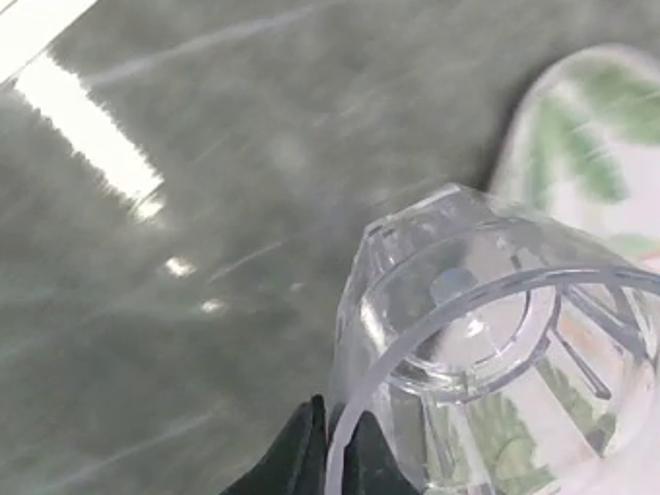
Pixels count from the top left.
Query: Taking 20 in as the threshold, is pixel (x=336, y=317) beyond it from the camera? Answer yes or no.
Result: no
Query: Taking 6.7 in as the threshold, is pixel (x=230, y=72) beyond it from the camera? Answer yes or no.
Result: yes
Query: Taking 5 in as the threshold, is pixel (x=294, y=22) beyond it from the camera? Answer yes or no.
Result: yes
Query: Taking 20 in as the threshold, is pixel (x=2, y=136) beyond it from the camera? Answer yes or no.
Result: no
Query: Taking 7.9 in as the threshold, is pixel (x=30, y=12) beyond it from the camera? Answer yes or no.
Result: yes
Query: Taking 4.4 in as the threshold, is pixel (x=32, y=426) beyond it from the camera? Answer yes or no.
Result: yes
